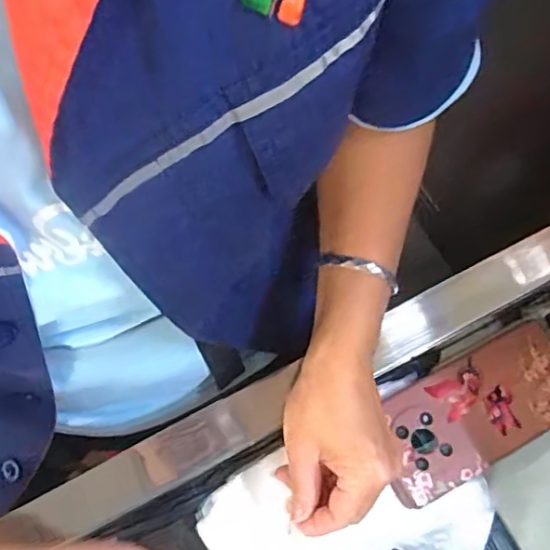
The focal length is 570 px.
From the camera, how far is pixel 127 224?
0.238m

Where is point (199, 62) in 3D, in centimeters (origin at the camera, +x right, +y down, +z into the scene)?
(-2.7, -6.9, 21.1)

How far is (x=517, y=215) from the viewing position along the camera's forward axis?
2.436 ft

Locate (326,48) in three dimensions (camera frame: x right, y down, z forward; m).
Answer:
(0.016, -0.075, 0.220)

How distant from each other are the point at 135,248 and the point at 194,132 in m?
0.055

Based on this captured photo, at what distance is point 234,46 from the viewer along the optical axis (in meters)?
0.210

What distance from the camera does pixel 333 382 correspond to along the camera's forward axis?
0.337 metres

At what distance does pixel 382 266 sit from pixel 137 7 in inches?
8.26

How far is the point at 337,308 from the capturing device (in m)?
0.349

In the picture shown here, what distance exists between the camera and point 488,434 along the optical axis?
40.8 centimetres

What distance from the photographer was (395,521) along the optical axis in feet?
1.257

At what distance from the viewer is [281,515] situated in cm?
37.6

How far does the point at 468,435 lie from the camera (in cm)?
40.6

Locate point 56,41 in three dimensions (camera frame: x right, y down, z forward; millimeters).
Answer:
(-63, -63, 172)

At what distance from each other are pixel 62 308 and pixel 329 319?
156mm
